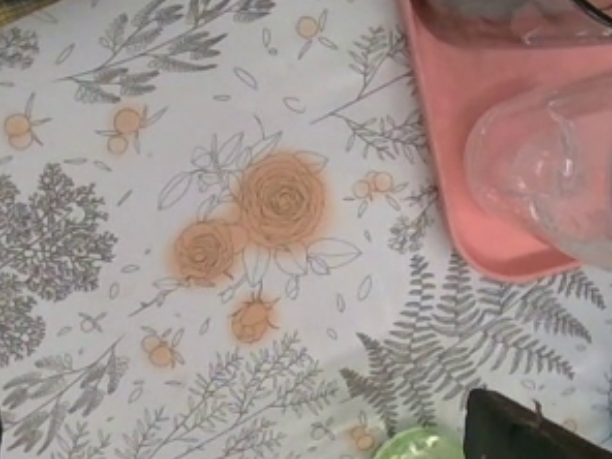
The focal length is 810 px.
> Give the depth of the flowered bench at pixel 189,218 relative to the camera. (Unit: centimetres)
36.6 centimetres
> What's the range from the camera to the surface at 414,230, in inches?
15.4 inches
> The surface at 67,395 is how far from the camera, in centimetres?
36.2 centimetres
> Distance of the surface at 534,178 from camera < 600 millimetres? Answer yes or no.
yes
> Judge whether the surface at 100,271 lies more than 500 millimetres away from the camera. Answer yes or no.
no
